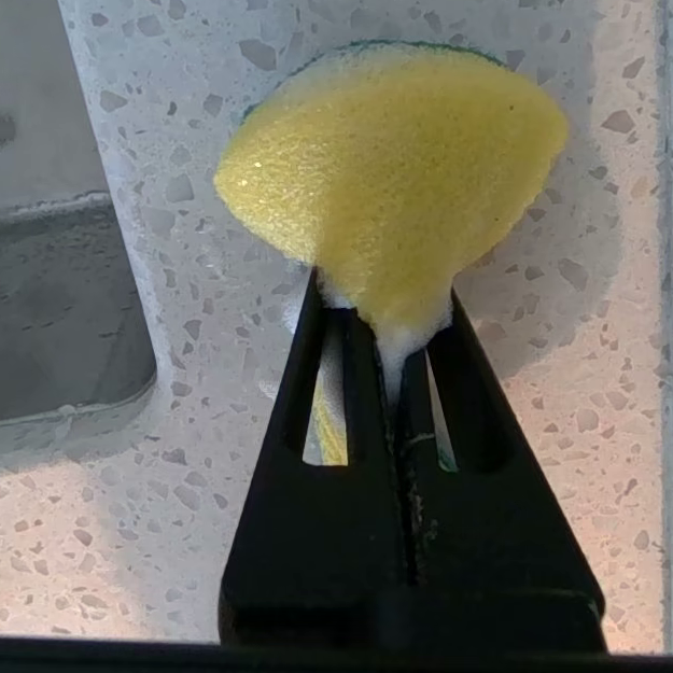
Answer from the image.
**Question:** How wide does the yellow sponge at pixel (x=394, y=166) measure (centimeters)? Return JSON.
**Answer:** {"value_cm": 4.0}

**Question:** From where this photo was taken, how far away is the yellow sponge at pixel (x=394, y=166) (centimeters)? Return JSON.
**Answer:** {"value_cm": 10.0}

